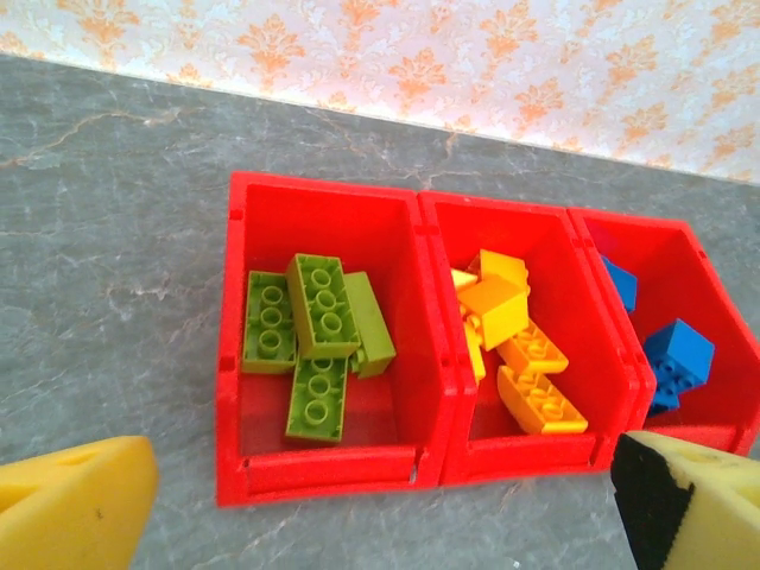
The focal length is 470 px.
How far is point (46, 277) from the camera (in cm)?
29.5
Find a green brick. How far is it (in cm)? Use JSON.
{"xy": [325, 327], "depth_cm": 27.7}
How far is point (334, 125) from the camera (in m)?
0.447
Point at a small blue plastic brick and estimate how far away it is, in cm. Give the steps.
Location: (679, 353)
Endpoints: (670, 324), (694, 388)
Size in pixels = √((694 - 670)² + (388 - 324)²) = 68 px
True size ≈ 4.5 cm
Depth = focal length × true size / size in pixels = 470 × 4.5 / 68 = 31.1 cm
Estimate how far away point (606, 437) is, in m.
0.286
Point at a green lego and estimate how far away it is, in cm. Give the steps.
Location: (270, 333)
Endpoints: (267, 372), (275, 273)
Size in pixels = √((275 - 267)² + (372 - 273)²) = 99 px
True size ≈ 6.7 cm
Depth = focal length × true size / size in pixels = 470 × 6.7 / 99 = 31.8 cm
